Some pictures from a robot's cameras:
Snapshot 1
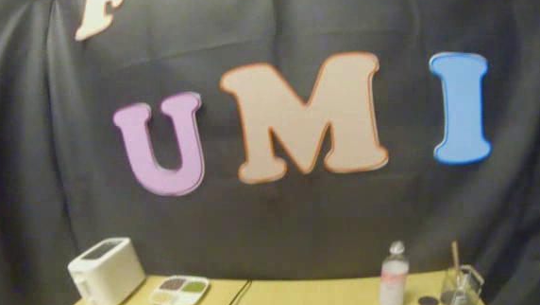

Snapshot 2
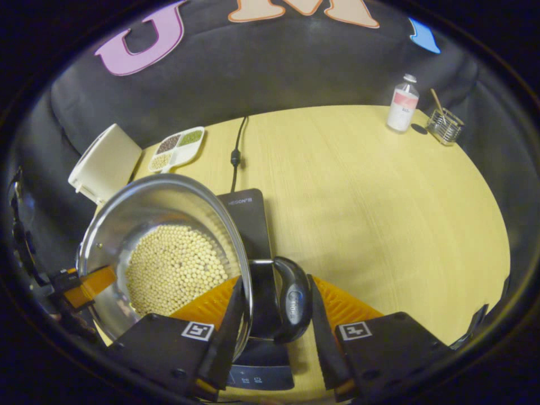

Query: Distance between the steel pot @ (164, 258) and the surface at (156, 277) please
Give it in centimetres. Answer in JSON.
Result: {"result_cm": 3.1}
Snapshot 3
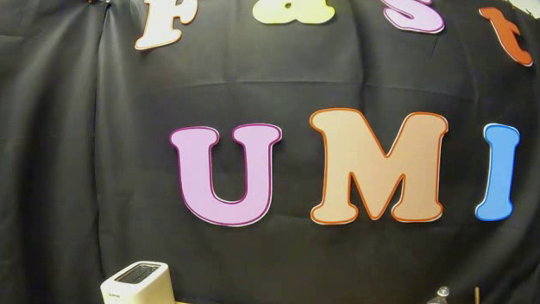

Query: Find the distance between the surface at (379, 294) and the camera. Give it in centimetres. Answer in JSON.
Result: {"result_cm": 58.1}
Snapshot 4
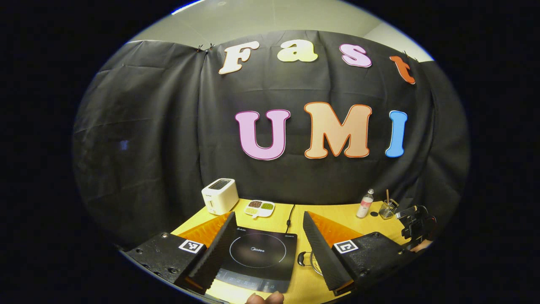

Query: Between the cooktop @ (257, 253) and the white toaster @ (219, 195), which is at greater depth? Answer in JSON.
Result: {"result": "white toaster"}
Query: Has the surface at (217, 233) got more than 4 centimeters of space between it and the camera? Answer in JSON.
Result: {"result": true}
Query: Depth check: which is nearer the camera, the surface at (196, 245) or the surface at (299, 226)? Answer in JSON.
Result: {"result": "surface at (196, 245)"}
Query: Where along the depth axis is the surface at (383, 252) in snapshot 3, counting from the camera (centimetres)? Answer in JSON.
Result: {"result_cm": 58.1}
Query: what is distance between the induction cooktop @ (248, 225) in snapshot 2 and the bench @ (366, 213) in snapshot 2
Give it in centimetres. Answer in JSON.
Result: {"result_cm": 18.3}
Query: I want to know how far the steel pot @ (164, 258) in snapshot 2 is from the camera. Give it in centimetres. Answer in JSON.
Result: {"result_cm": 19.0}
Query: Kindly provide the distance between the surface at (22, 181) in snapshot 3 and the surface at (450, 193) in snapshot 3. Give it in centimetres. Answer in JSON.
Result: {"result_cm": 106.3}
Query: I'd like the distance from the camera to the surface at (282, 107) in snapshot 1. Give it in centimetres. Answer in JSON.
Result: {"result_cm": 71.2}
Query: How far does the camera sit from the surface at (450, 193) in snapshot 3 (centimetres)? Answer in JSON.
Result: {"result_cm": 56.0}
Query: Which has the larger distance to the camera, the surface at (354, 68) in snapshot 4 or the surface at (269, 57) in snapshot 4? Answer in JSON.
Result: {"result": "surface at (269, 57) in snapshot 4"}
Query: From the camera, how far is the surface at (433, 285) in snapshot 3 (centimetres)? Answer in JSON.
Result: {"result_cm": 56.6}
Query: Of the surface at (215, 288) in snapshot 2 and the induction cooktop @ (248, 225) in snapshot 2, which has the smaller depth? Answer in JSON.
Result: {"result": "surface at (215, 288) in snapshot 2"}
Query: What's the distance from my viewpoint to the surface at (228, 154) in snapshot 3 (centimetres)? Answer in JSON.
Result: {"result_cm": 63.7}
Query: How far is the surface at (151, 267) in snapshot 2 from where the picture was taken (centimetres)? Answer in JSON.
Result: {"result_cm": 18.6}
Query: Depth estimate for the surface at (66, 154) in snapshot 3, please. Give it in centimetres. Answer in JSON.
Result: {"result_cm": 62.0}
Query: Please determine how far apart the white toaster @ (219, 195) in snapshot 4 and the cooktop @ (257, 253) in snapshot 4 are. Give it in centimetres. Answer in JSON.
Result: {"result_cm": 30.3}
